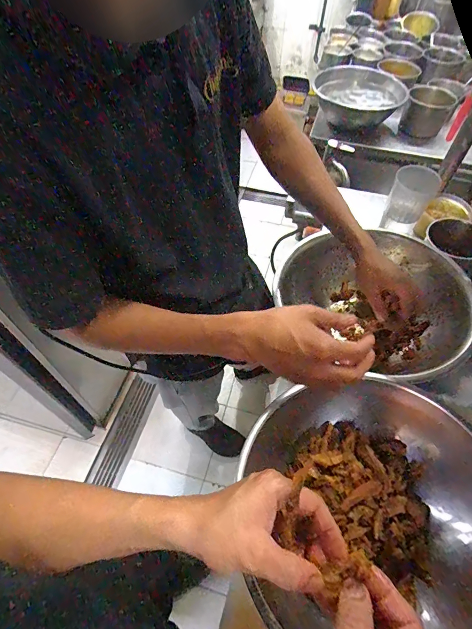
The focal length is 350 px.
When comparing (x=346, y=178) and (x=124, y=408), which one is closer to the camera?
(x=346, y=178)

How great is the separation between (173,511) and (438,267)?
0.583m

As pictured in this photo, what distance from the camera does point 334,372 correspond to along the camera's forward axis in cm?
37.6

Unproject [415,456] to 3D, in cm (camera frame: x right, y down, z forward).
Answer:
(24.5, 19.4, 47.1)

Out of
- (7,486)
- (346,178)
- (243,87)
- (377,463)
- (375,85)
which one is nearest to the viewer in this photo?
(7,486)

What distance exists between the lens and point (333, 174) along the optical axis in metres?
1.105

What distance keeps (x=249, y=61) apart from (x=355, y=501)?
59.5cm

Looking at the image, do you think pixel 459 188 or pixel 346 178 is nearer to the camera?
pixel 459 188

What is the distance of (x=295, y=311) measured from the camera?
373 mm

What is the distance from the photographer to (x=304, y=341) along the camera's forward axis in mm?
361

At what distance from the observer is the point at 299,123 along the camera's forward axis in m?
2.297

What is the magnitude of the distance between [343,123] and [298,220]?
36.5 cm

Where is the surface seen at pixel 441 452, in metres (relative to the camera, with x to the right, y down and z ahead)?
(0.273, 0.183, 0.458)

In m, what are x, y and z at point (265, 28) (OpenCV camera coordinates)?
(0.176, -1.700, 2.051)

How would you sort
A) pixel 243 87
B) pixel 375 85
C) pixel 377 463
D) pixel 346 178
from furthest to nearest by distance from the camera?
pixel 375 85 → pixel 346 178 → pixel 243 87 → pixel 377 463

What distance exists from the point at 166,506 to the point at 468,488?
0.377m

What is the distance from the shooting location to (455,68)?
1.251 m

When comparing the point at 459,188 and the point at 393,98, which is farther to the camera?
the point at 393,98

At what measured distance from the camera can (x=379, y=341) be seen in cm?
65.1

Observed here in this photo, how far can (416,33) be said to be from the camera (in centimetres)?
138.1

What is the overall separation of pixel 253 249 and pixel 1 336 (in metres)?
1.276

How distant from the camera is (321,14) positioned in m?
1.941

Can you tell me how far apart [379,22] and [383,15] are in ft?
0.163
